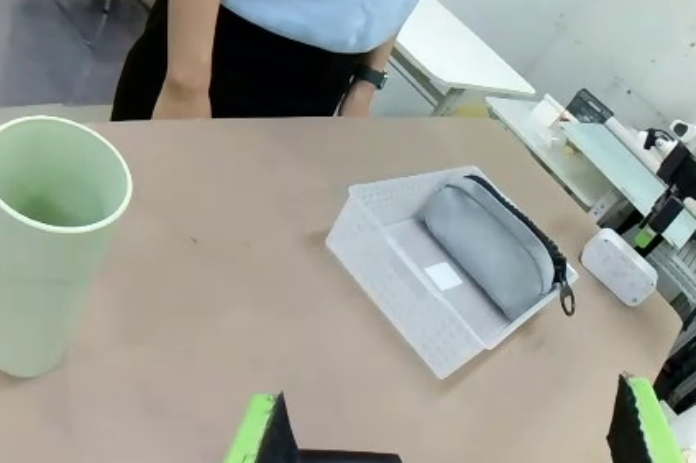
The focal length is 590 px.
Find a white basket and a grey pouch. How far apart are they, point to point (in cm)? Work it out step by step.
White basket: at (380, 238), depth ≈ 58.0 cm
Grey pouch: at (496, 243), depth ≈ 72.2 cm
Difference across the image ≈ 13.6 cm
Depth difference = 72.2 - 58.0 = 14.2 cm
Total distance = sqrt(difference across the image^2 + depth difference^2) = sqrt(13.6^2 + 14.2^2) = 19.7 cm
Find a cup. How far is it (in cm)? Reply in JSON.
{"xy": [54, 178], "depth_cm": 31.6}
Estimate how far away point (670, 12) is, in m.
2.797
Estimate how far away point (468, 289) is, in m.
0.723
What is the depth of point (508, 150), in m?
1.167
